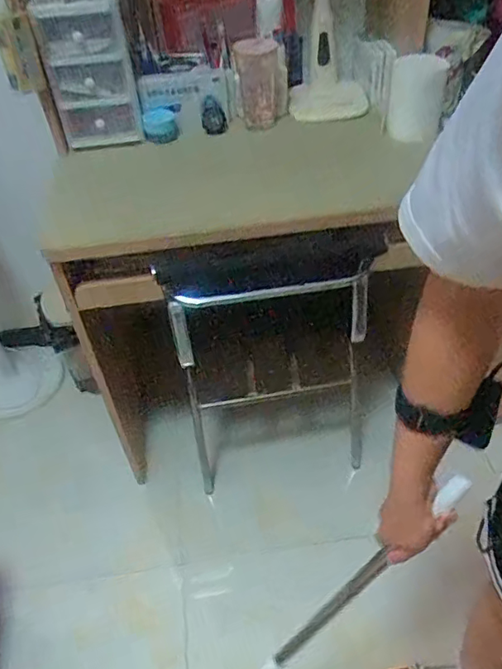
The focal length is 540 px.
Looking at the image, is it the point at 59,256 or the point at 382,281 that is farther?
the point at 382,281

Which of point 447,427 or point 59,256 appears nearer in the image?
point 447,427

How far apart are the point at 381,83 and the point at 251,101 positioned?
0.904 feet

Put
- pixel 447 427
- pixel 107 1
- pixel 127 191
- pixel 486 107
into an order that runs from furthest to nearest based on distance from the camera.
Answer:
pixel 127 191
pixel 107 1
pixel 447 427
pixel 486 107

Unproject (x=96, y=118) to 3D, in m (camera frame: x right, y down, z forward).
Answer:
(-0.295, -0.411, 1.037)

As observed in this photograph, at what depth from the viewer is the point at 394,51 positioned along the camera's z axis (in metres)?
1.09

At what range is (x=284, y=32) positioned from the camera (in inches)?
43.15

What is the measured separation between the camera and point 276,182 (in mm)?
1174

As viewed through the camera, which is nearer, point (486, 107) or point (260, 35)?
point (486, 107)

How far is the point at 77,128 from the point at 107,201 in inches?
6.07

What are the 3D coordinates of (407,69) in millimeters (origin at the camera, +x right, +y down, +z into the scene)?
(300, -510, 1040)

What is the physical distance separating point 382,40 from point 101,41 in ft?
1.78

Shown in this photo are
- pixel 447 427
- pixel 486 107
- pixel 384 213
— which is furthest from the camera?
pixel 384 213

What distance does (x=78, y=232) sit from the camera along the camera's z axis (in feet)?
3.82

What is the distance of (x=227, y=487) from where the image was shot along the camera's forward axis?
1.44 m

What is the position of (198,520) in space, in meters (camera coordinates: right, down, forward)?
(-0.138, 0.493, 1.420)

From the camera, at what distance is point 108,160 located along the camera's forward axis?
3.585 feet

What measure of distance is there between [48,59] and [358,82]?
25.16 inches

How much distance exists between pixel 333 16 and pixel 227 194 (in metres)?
0.45

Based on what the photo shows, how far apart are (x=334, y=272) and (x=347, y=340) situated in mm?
269

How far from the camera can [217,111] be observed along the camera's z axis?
1.15m

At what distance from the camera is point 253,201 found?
3.864ft

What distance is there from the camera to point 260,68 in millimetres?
1063
